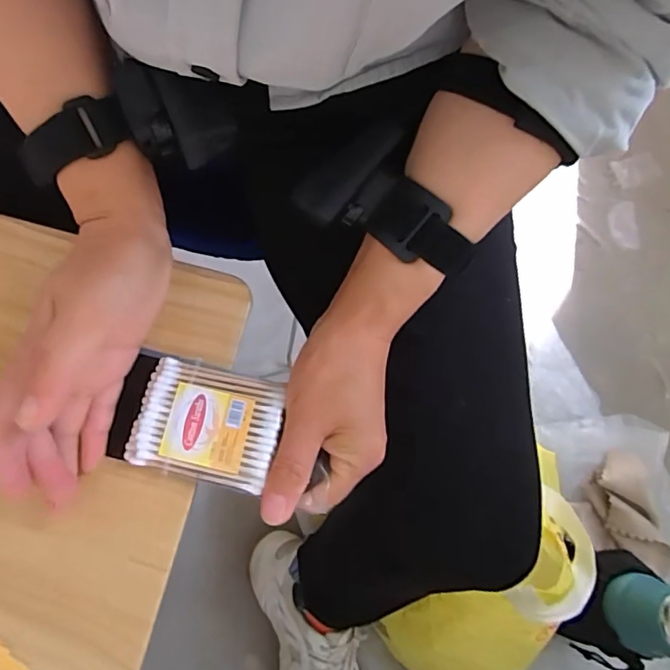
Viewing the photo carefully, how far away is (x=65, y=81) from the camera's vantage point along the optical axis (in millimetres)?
216

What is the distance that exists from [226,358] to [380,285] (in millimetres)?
99

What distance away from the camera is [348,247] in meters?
0.367

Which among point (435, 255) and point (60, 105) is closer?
point (60, 105)

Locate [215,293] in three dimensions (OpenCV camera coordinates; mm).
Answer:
(-73, -26, 306)

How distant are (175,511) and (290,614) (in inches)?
18.49

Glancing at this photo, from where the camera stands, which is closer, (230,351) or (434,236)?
(434,236)

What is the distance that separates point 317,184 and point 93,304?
0.142 m

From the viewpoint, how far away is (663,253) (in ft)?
3.659

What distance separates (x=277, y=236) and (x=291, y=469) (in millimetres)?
190

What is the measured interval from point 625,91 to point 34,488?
32.9 centimetres

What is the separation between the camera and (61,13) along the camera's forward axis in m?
0.210

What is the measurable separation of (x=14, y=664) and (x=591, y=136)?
14.65 inches

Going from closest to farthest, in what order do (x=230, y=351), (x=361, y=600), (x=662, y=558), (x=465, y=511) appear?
(x=230, y=351) < (x=465, y=511) < (x=361, y=600) < (x=662, y=558)

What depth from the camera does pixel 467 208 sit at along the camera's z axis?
26.5 cm

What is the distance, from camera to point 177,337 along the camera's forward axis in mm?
297

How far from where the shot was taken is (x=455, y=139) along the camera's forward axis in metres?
0.256

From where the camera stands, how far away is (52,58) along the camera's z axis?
0.212m

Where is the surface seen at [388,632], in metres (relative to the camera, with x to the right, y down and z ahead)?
(0.058, 0.348, 0.664)

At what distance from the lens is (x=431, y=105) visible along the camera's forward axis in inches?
11.19

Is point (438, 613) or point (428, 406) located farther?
point (438, 613)

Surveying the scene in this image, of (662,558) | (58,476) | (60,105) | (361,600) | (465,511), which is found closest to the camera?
(60,105)

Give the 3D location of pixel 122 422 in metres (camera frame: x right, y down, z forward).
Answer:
(-0.116, 0.047, 0.278)
